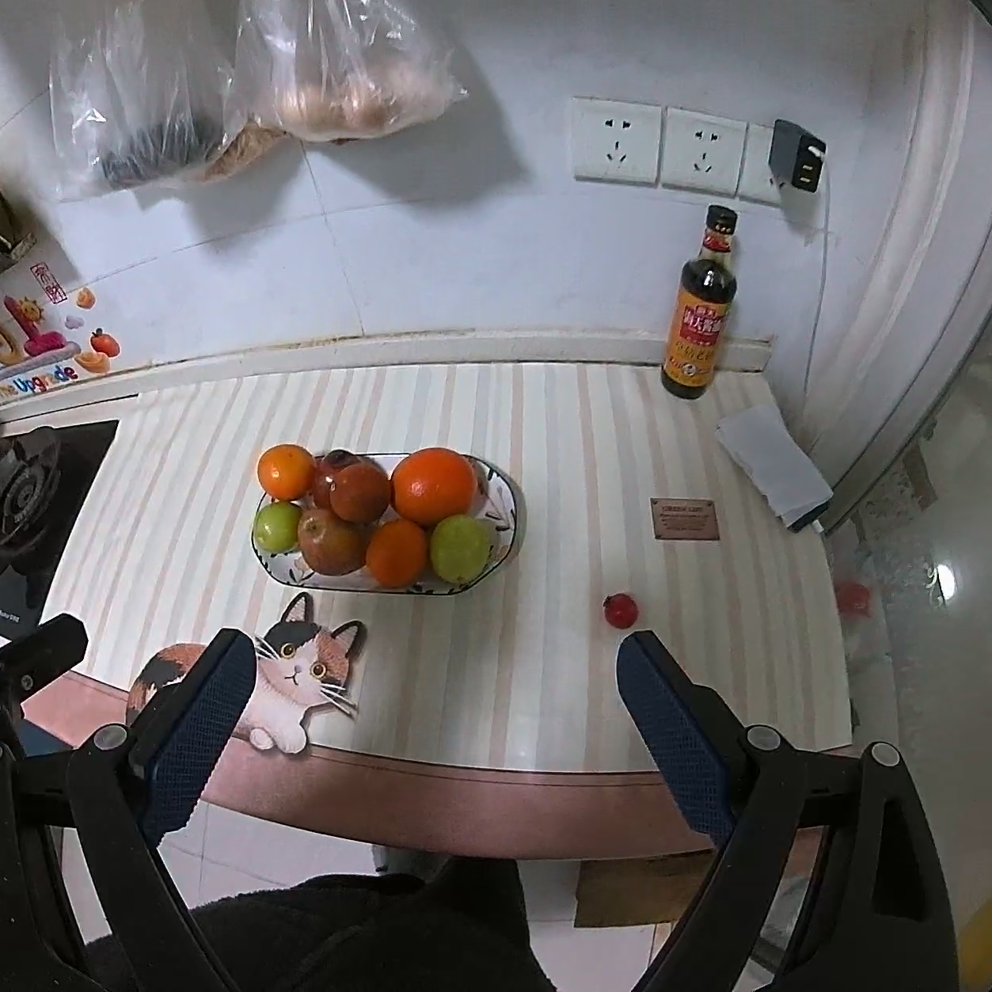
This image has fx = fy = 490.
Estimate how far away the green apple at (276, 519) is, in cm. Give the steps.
Real size ≈ 5.3 cm
Edge pixels: (272, 553), (279, 501)
Size in pixels = √((279 − 272)² + (553 − 501)²) = 52 px
Distance = focal length × real size ÷ size in pixels = 490 × 5.3 ÷ 52 = 49.9 cm
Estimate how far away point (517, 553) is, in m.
0.48
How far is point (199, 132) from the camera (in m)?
0.30
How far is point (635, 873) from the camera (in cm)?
72.5
